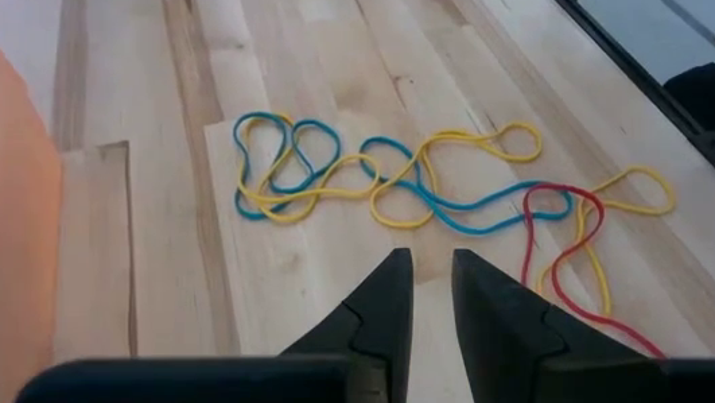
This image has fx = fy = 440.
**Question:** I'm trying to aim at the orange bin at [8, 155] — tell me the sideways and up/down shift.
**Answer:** Left by 18.3 cm, then up by 0.4 cm.

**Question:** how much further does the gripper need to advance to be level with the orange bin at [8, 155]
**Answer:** 9.0 cm.

